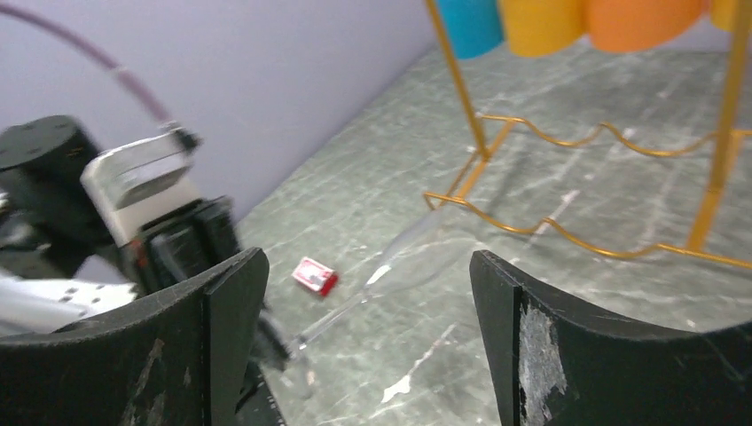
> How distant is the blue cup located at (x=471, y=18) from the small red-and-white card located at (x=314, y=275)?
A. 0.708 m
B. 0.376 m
B
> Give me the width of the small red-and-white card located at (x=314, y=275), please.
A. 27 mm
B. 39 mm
B
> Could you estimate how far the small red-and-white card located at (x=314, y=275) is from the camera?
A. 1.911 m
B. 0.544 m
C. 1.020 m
B
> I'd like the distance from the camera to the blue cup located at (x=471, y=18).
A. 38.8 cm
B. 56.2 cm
A
